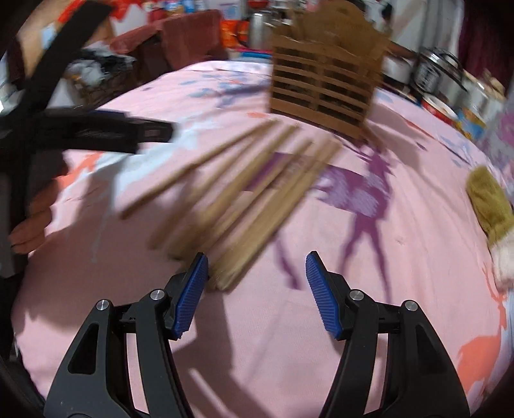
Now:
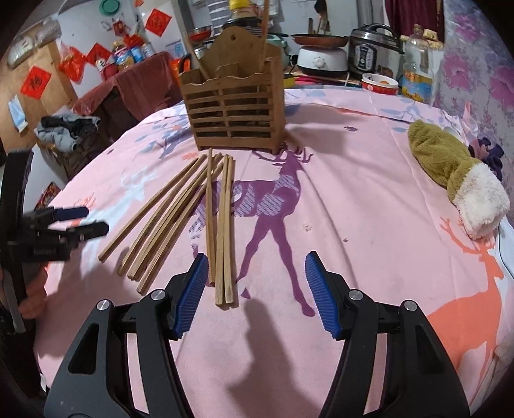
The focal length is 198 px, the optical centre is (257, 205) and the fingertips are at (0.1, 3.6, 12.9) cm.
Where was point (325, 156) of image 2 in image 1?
[406, 167]
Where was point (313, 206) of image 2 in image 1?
[407, 219]
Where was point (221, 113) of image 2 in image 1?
[313, 81]
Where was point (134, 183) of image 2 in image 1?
[182, 126]
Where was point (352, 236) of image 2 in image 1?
[437, 260]
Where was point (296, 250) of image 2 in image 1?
[392, 262]
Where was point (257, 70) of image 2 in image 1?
[369, 54]
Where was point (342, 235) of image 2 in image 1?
[431, 258]
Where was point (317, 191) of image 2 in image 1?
[409, 204]
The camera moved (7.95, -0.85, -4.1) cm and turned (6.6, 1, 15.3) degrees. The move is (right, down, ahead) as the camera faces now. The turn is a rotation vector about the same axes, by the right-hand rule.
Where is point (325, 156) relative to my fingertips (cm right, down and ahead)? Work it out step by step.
Same point in image 1: (406, 167)
Lens distortion: too large to triangulate
Estimated depth: about 24.8 cm
Right of the camera: about 9.0 cm
Down from the camera: about -6.5 cm
From the fingertips = (right, down, depth) - fingertips = (9.0, -6.5, 24.8) - (0.1, 3.6, 12.9) = (8.9, -10.1, 11.9) cm
Between the fingers? no
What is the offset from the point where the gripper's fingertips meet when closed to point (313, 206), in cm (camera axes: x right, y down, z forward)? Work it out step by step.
Same point in image 1: (407, 219)
Lens distortion: too large to triangulate
Estimated depth: about 19.2 cm
Right of the camera = (x - centre x) * depth / focal length = (313 - 257) * 19.2 / 198 = 5.4 cm
Down from the camera = (y - centre y) * depth / focal length = (206 - 205) * 19.2 / 198 = 0.1 cm
From the fingertips = (right, down, depth) - fingertips = (5.4, 0.1, 19.2) - (0.1, 3.6, 12.9) = (5.3, -3.5, 6.3) cm
Between the fingers? no
